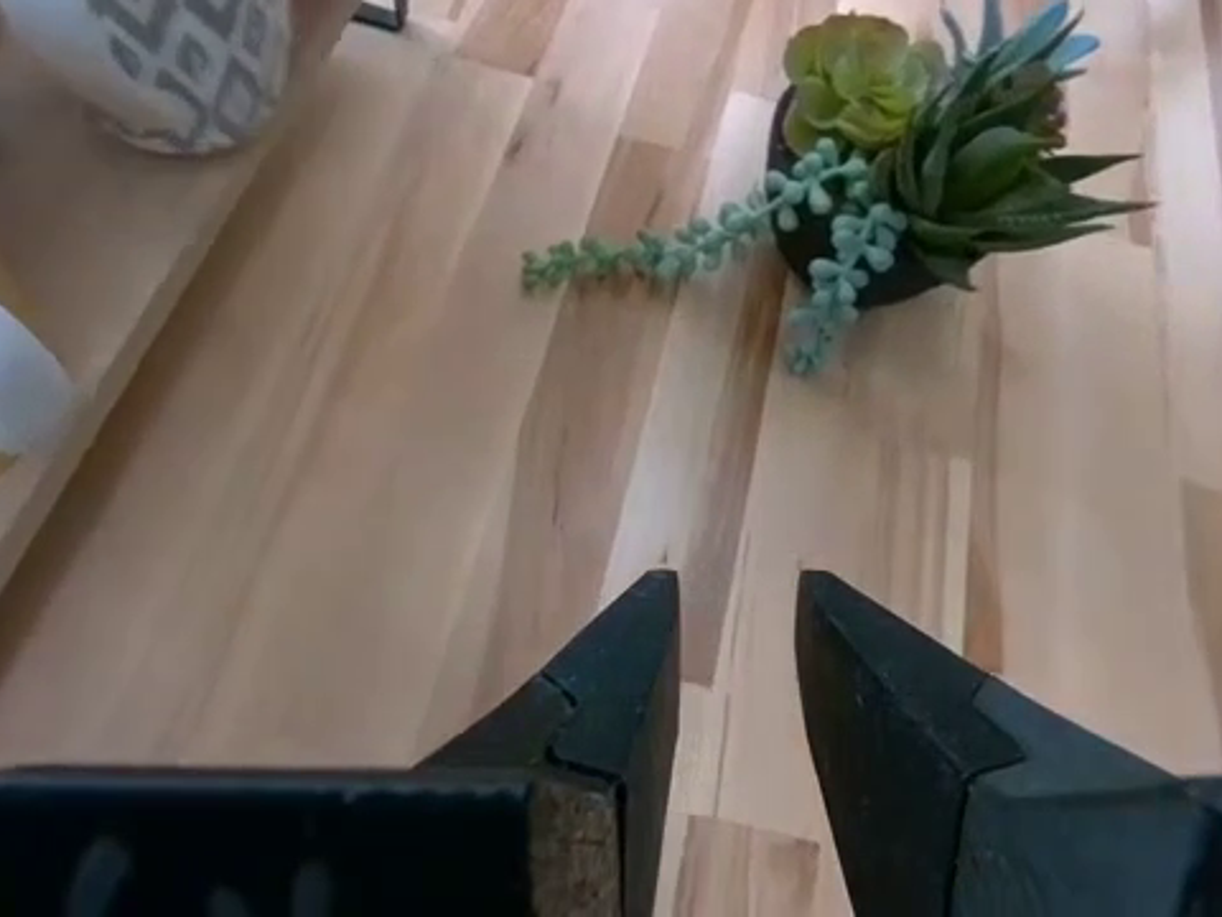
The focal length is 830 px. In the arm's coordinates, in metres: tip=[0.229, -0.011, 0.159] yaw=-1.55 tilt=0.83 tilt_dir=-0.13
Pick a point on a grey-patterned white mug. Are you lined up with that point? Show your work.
Grey-patterned white mug: pixel (171, 64)
Spot straight below the gripper: (617, 770)
Offset right in the picture ≈ -0.144 m
Offset up in the picture ≈ 0.176 m
Picture right, in the arm's axes = (cos(yaw), sin(yaw)) = (cos(-1.55), sin(-1.55)) = (0.021, -1.000)
Picture up, in the arm's axes = (-sin(yaw), cos(yaw)) = (1.000, 0.021)
Move = offset right × picture right + offset up × picture up = -0.144 × (0.021, -1.000) + 0.176 × (1.000, 0.021) = (0.173, 0.148) m
New position = tip + move = (0.229, -0.011) + (0.173, 0.148) = (0.402, 0.137) m
Length of the move = √(0.173² + 0.148²) = 0.228 m
Lined up (within 0.02 m)? 0.228 ≥ 0.02, so no
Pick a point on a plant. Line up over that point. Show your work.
Plant: pixel (861, 72)
Spot straight below the gripper: (617, 770)
Offset right in the picture ≈ 0.074 m
Offset up in the picture ≈ 0.235 m
Picture right, in the arm's axes = (cos(yaw), sin(yaw)) = (cos(-1.55), sin(-1.55)) = (0.021, -1.000)
Picture up, in the arm's axes = (-sin(yaw), cos(yaw)) = (1.000, 0.021)
Move = offset right × picture right + offset up × picture up = 0.074 × (0.021, -1.000) + 0.235 × (1.000, 0.021) = (0.237, -0.069) m
New position = tip + move = (0.229, -0.011) + (0.237, -0.069) = (0.466, -0.080) m
Length of the move = √(0.237² + (-0.069)²) = 0.247 m
Lined up already (within 0.02 m)? 0.247 ≥ 0.02, so no
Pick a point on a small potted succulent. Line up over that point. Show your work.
Small potted succulent: pixel (925, 174)
Spot straight below the gripper: (617, 770)
Offset right in the picture ≈ 0.087 m
Offset up in the picture ≈ 0.178 m
Picture right, in the arm's axes = (cos(yaw), sin(yaw)) = (cos(-1.55), sin(-1.55)) = (0.021, -1.000)
Picture up, in the arm's axes = (-sin(yaw), cos(yaw)) = (1.000, 0.021)
Move = offset right × picture right + offset up × picture up = 0.087 × (0.021, -1.000) + 0.178 × (1.000, 0.021) = (0.180, -0.083) m
New position = tip + move = (0.229, -0.011) + (0.180, -0.083) = (0.409, -0.094) m
Length of the move = √(0.180² + (-0.083)²) = 0.198 m
Lined up already (within 0.02 m)? 0.198 ≥ 0.02, so no
